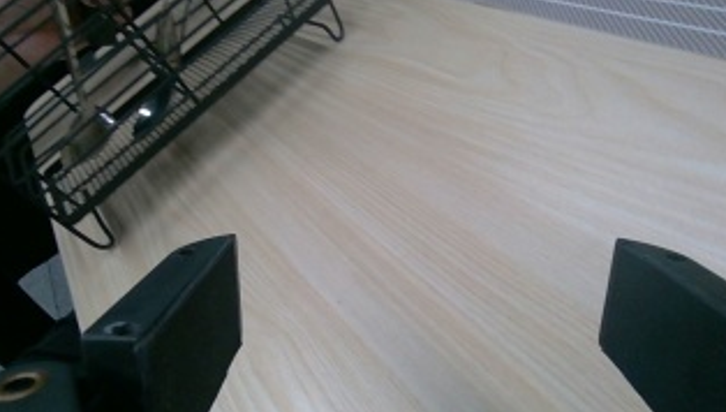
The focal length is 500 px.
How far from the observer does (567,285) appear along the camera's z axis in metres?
0.161

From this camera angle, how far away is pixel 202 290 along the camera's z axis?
7.8 cm

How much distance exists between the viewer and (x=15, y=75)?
1.393ft

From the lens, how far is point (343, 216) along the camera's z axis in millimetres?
227

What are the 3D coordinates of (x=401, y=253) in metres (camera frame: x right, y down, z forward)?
(0.015, 0.019, 0.200)

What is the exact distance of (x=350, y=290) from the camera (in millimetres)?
199

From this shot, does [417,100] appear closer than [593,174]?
No

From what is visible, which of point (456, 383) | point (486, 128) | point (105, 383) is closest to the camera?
point (105, 383)

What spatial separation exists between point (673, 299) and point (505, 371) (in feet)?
0.273

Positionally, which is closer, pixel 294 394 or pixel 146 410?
pixel 146 410

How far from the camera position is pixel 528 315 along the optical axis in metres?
0.161

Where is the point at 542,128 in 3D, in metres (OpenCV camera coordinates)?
(0.074, -0.032, 0.207)

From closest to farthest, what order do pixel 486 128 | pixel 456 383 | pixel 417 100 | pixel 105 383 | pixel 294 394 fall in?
1. pixel 105 383
2. pixel 456 383
3. pixel 294 394
4. pixel 486 128
5. pixel 417 100

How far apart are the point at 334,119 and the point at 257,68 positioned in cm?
11.0

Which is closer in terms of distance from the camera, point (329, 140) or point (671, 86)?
point (671, 86)

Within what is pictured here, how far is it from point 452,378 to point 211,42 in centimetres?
30.2

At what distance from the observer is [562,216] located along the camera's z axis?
17.8cm

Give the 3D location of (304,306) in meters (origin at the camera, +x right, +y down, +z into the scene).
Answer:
(-0.024, 0.041, 0.205)

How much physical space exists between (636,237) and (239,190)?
0.639ft

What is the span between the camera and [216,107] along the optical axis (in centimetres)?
35.0

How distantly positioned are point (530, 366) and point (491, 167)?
8.6 centimetres

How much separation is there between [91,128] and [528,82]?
0.280 m

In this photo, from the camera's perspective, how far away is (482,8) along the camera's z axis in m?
0.281
